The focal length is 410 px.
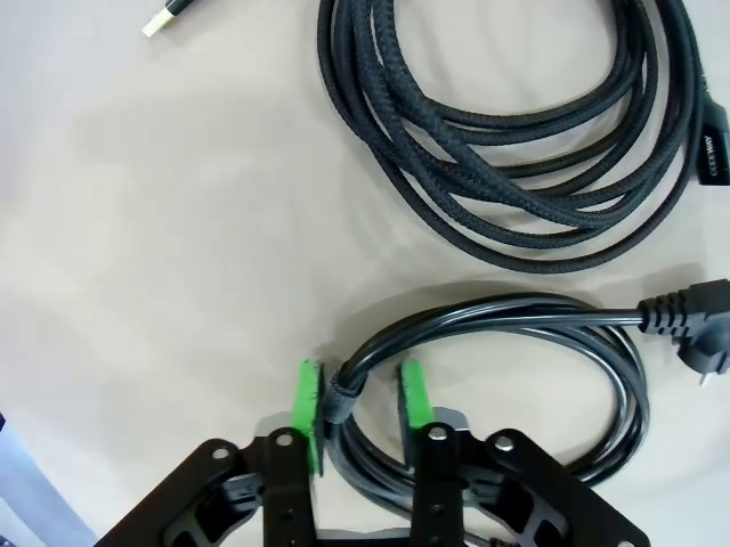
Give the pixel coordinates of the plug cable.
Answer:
(513, 313)

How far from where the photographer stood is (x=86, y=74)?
0.118 metres

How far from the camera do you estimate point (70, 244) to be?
0.142 m

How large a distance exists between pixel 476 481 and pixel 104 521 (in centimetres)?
27.2

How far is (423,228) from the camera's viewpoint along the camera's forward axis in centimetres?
13.6

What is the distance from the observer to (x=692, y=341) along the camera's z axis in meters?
0.120

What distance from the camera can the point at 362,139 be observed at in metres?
0.122

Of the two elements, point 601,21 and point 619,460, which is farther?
point 619,460

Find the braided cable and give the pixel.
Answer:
(367, 127)

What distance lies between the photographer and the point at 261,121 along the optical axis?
125 millimetres

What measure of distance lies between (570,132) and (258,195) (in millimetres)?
109

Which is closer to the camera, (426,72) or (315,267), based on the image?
(426,72)

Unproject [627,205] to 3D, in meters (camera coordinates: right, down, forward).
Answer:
(0.091, -0.026, 0.120)

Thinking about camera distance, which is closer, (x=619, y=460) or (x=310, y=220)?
(x=310, y=220)

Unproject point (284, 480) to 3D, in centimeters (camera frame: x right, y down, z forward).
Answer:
(-1.9, 4.7, 8.8)

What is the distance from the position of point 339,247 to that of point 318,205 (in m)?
0.016

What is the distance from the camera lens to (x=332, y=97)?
11.8cm

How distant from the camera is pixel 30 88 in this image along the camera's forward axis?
11.8cm

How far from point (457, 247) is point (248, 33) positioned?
0.100 metres
